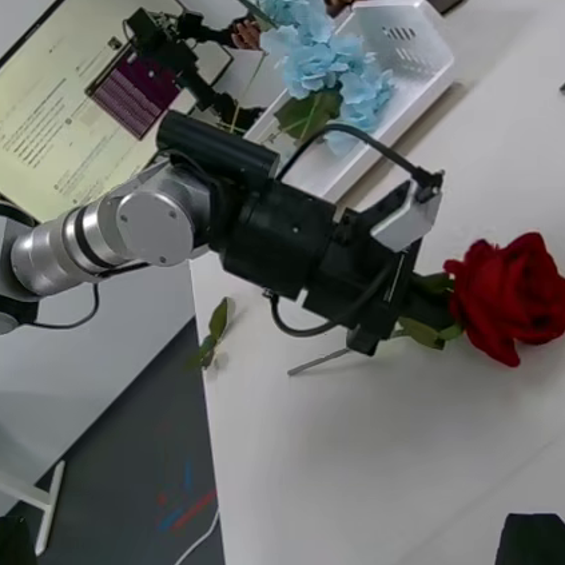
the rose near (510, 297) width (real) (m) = 0.078
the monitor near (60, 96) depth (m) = 1.981
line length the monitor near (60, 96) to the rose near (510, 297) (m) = 1.981
